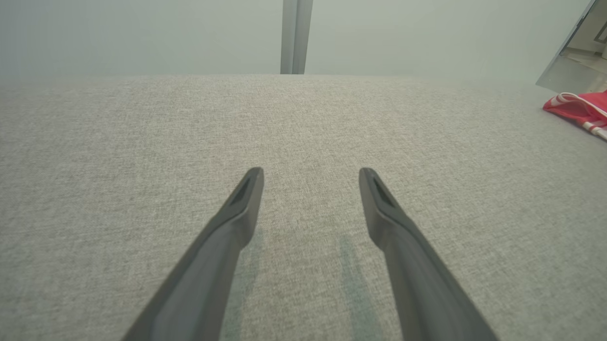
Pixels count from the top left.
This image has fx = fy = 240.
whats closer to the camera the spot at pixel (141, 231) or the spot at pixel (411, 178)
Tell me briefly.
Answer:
Closer: the spot at pixel (141, 231)
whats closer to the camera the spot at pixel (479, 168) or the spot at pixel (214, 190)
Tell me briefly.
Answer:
Closer: the spot at pixel (214, 190)
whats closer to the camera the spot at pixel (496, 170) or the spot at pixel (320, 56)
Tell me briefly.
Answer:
Closer: the spot at pixel (496, 170)
